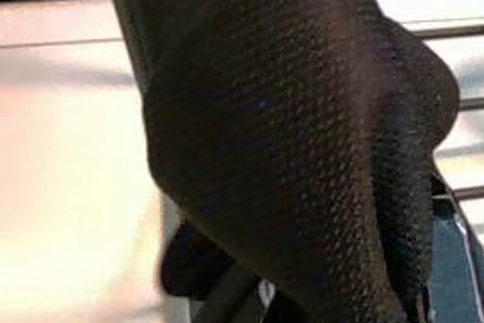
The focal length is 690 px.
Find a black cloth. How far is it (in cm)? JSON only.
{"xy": [298, 111], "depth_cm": 6.5}
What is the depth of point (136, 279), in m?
0.74
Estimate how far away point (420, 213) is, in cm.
6.9
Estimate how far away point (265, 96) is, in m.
0.07
